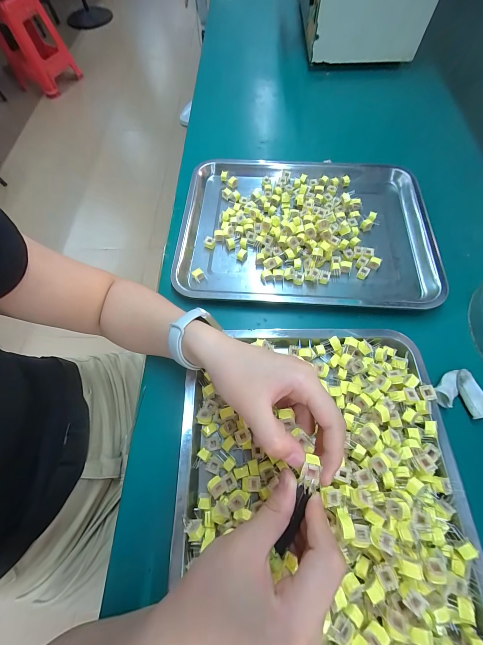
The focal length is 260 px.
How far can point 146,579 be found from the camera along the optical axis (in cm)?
25.4

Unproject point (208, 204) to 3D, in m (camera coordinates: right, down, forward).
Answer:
(-0.061, -0.216, 0.468)

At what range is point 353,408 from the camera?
293 mm

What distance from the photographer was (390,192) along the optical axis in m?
0.45

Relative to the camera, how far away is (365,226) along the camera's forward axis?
41.0cm

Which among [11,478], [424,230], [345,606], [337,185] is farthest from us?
[337,185]

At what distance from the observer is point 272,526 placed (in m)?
0.17

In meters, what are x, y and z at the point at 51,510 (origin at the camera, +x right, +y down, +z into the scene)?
(-0.248, 0.244, 0.332)

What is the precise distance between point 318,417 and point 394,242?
1.158ft

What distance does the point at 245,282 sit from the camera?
1.289ft

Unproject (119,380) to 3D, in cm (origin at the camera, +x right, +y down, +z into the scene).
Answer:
(-23.1, 11.1, 48.4)

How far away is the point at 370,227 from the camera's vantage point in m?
0.41

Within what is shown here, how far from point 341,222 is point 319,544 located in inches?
16.05

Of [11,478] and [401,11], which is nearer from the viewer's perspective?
[11,478]

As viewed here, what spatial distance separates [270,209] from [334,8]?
417mm

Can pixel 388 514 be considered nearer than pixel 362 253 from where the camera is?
Yes

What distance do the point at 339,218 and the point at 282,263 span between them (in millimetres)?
124

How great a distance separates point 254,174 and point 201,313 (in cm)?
33.7

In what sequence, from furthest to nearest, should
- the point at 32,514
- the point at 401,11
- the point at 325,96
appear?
1. the point at 325,96
2. the point at 401,11
3. the point at 32,514

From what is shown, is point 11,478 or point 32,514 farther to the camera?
point 32,514

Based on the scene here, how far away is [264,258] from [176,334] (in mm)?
203

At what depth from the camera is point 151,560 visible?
0.27 m

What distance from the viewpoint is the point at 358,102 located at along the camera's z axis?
2.217ft
